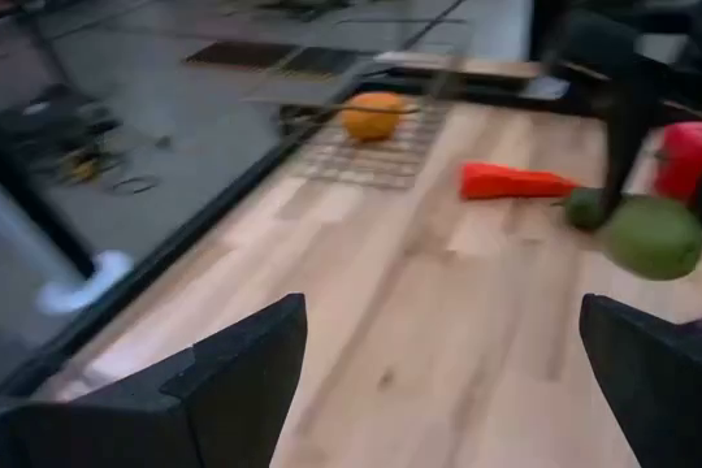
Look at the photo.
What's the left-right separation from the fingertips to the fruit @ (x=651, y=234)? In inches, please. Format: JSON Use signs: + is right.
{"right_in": 4.7}
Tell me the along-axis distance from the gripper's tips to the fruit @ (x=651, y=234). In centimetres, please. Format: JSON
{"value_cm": 11.6}
